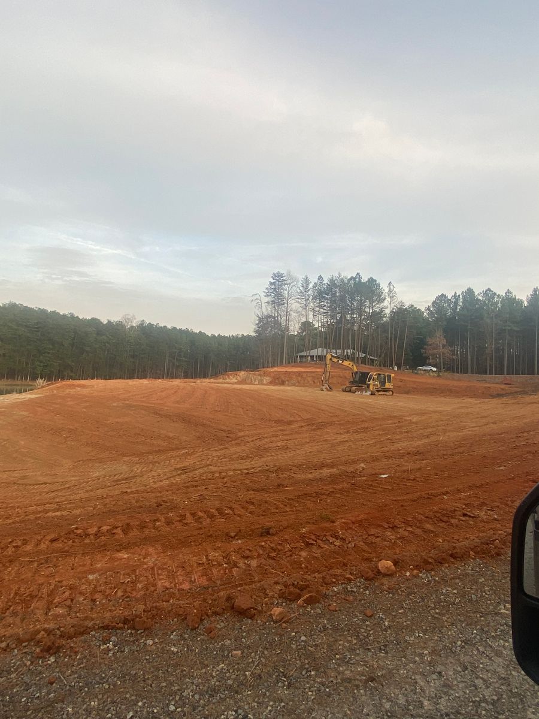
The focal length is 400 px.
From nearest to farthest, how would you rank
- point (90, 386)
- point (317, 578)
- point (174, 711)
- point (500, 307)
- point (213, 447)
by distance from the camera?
point (174, 711)
point (317, 578)
point (213, 447)
point (90, 386)
point (500, 307)

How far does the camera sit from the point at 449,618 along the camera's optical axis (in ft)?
10.4

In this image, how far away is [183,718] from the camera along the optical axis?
2256 mm

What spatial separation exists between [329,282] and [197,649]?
250ft

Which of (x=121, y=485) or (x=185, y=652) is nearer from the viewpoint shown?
(x=185, y=652)

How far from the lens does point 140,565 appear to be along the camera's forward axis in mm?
4055

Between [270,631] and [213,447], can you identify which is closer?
[270,631]

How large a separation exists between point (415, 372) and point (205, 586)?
56.8 m

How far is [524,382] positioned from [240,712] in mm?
52763

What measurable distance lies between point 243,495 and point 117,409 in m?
11.1

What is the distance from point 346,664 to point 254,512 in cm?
297

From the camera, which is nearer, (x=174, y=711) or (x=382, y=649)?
(x=174, y=711)

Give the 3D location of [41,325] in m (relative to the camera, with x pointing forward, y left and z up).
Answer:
(65.56, 37.55, 5.56)

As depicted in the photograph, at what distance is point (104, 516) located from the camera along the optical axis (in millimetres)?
5633

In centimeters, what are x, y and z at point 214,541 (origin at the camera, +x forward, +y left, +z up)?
(461, 64, -211)

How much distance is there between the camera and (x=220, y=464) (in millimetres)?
8805

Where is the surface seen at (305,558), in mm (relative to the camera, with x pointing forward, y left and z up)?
(4141, -376, -2067)

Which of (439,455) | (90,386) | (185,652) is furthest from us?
(90,386)

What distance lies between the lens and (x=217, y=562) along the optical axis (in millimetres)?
4090

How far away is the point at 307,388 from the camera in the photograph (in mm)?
35031

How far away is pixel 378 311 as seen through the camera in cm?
7494

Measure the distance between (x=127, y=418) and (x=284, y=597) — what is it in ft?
40.4

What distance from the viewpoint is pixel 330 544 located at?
14.6 ft
